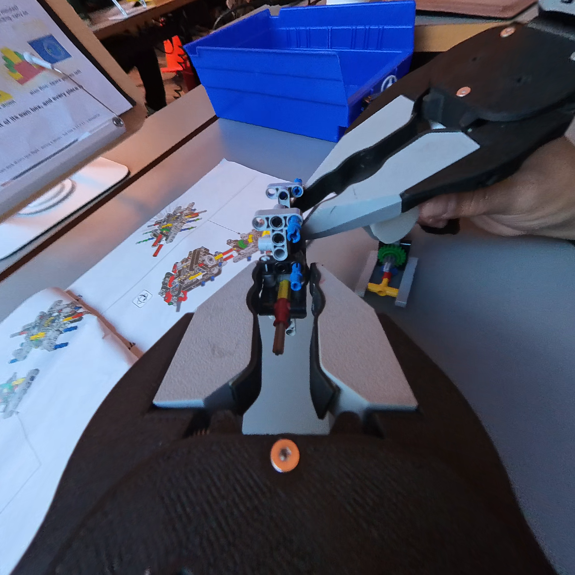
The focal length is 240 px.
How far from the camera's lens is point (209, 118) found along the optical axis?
18.33 inches

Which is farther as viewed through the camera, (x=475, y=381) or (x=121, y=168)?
(x=121, y=168)

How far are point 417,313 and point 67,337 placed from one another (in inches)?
11.89

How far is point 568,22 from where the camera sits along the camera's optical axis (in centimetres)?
11.3

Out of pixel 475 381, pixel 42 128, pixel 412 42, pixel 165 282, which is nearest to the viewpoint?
pixel 475 381

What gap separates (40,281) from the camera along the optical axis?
27.5 cm

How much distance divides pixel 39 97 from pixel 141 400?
15.96 inches

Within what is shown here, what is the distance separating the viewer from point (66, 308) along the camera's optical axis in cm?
22.9

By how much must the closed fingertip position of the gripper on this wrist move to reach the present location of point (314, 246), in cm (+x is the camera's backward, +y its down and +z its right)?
(-9.7, -2.8, 2.8)

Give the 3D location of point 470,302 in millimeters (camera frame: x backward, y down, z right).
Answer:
(-194, 12, 147)

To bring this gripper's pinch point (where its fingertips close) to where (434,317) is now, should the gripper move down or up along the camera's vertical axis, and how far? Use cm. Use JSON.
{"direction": "down", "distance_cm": 3.9}

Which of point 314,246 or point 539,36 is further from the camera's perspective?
point 314,246

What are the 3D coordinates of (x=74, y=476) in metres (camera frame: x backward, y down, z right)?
(-0.050, 0.039, -0.044)

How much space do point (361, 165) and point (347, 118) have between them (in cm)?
21.4

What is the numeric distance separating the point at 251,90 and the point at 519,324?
0.443 m

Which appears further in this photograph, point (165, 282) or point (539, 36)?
point (165, 282)

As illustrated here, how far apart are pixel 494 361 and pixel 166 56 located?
341.7 cm

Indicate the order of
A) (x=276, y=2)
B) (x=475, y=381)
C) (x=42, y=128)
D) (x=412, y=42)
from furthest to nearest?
(x=276, y=2), (x=412, y=42), (x=42, y=128), (x=475, y=381)

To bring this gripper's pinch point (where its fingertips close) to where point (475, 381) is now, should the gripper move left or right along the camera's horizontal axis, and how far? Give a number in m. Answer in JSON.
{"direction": "right", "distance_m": 0.127}

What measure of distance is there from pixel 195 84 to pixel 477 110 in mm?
2449

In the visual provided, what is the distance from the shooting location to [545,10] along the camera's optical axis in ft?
0.385

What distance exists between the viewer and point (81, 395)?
0.596ft

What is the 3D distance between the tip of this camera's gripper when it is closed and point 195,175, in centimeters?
28.8

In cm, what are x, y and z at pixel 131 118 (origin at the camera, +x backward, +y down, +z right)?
(-34.0, -23.8, -22.0)

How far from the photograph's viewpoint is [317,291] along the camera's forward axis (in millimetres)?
106

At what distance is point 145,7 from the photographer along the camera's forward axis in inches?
51.39

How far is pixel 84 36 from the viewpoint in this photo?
30.6 centimetres
